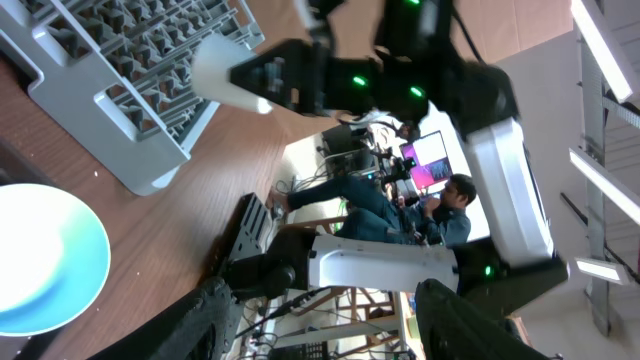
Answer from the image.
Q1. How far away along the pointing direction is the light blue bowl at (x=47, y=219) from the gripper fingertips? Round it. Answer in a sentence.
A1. The light blue bowl at (x=47, y=219) lies ahead of the gripper tips, along the gripper axis, by 18 cm.

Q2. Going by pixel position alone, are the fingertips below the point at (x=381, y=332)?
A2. No.

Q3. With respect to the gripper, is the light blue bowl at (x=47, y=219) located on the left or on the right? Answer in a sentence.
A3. Relative to the end effector, the light blue bowl at (x=47, y=219) falls on the left.

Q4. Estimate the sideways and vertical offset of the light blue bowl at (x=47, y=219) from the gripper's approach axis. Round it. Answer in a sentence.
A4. The sideways and vertical offset from the gripper's axis to the light blue bowl at (x=47, y=219) is 25 cm left and 9 cm down.

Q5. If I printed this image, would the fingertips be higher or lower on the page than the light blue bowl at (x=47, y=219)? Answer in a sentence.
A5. The fingertips are lower in the image.

